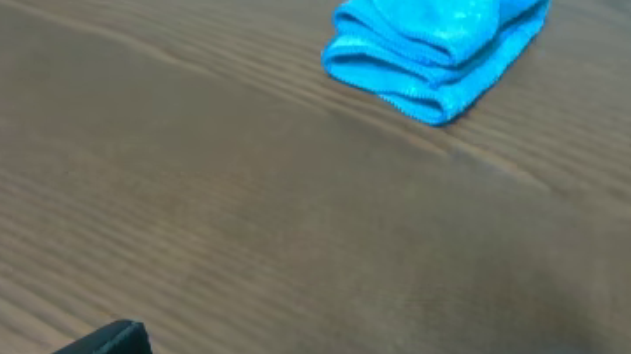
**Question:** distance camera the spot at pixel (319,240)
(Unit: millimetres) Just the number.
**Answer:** 289

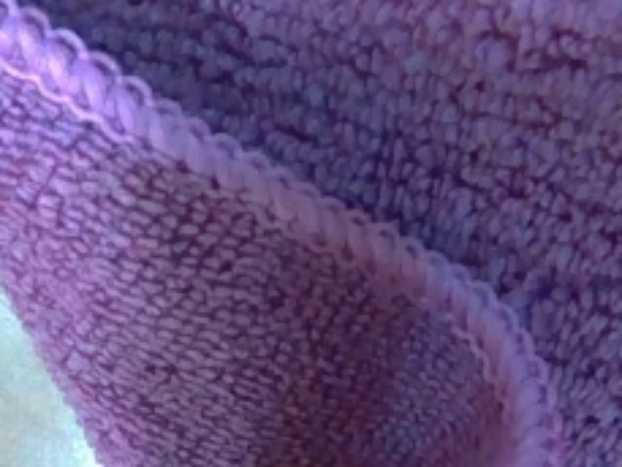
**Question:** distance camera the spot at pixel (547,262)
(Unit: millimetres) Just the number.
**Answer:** 83

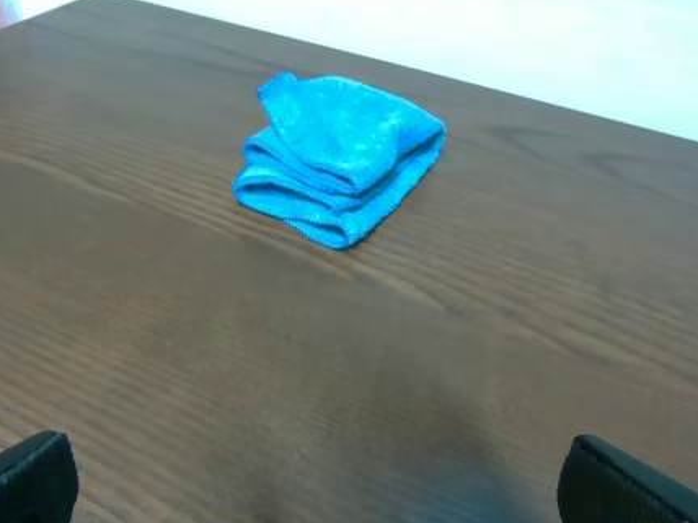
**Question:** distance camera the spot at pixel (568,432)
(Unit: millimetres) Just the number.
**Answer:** 275

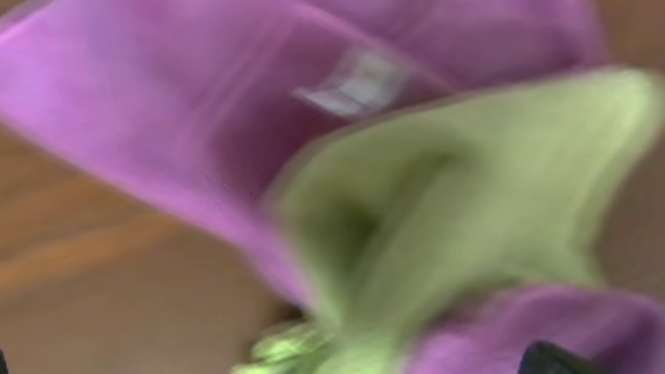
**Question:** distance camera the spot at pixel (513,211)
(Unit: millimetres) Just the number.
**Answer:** 188

